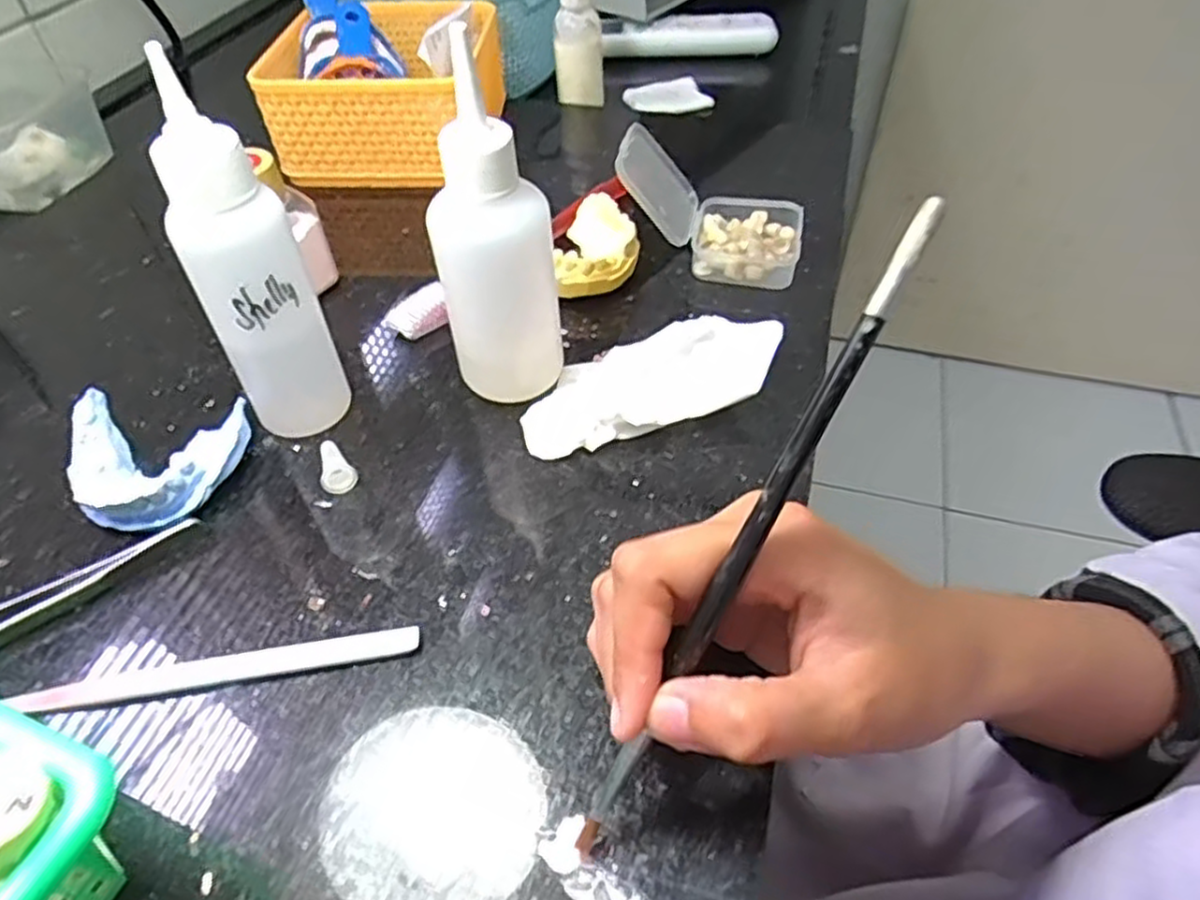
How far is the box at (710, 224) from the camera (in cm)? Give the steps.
Edge pixels: (614, 164), (799, 260)
Actual size across the line of sight ≈ 10.9 cm
Size in the image = √((799 - 614)² + (260 - 164)²) = 208 px
Focal length ≈ 740 px
Distance from the camera = focal length · actual size / size in the image = 740 · 10.9 / 208 = 38.8 cm
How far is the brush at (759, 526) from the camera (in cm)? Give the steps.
Edge pixels: (941, 195), (577, 848)
Actual size across the line of sight ≈ 18.8 cm
Size in the image = √((941 - 577)² + (848 - 195)²) = 748 px
Distance from the camera = focal length · actual size / size in the image = 740 · 18.8 / 748 = 18.6 cm
